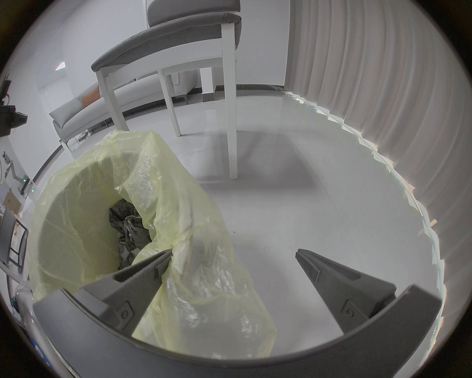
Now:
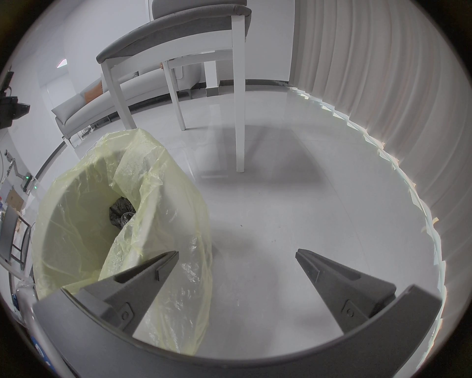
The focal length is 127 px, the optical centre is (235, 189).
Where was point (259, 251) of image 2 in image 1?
[253, 256]
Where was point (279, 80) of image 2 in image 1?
[275, 84]
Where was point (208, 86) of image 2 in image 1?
[204, 92]
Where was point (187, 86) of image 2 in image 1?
[183, 91]
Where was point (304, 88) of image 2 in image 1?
[299, 93]
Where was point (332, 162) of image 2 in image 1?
[327, 166]
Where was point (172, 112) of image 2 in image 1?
[167, 117]
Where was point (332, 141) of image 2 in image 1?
[326, 145]
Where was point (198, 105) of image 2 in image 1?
[194, 110]
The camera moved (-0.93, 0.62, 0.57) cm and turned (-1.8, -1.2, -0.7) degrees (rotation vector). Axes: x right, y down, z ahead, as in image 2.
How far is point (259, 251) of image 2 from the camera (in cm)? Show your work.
Same point in image 1: (253, 256)
Lens distortion: too large to triangulate
Depth: about 27.9 cm
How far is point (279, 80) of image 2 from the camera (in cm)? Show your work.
Same point in image 1: (275, 84)
Lens distortion: too large to triangulate
Depth: about 160.9 cm
